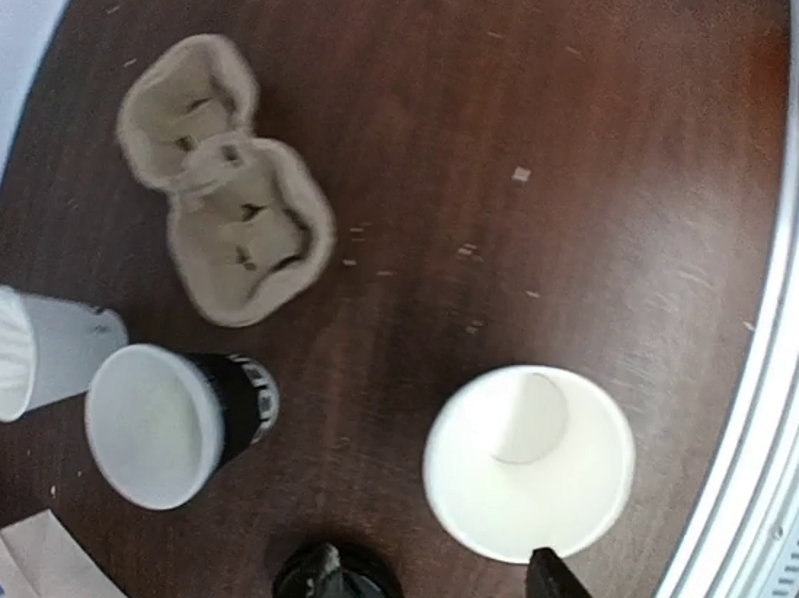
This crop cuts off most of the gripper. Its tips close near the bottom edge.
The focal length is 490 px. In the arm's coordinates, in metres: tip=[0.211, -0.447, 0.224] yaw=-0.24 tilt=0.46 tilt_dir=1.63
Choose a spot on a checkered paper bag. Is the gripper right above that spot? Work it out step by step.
Checkered paper bag: at (42, 589)
Spot straight below the gripper: (484, 406)
Gap right in the picture: about -0.370 m
Gap up in the picture: about -0.185 m
Picture right, in the arm's axes = (cos(yaw), sin(yaw)) = (cos(-0.24), sin(-0.24)) = (0.971, -0.238)
Picture up, in the arm's axes = (-sin(yaw), cos(yaw)) = (0.238, 0.971)
Move = gap right * picture right + gap up * picture up = -0.370 * (0.971, -0.238) + (-0.185) * (0.238, 0.971) = (-0.403, -0.092) m
Target = tip + move = (0.211, -0.447) + (-0.403, -0.092) = (-0.192, -0.539) m
Length of the move = sqrt((-0.403)^2 + (-0.092)^2) = 0.413 m
Lined up (within 0.02 m)? 0.413 >= 0.02, so no
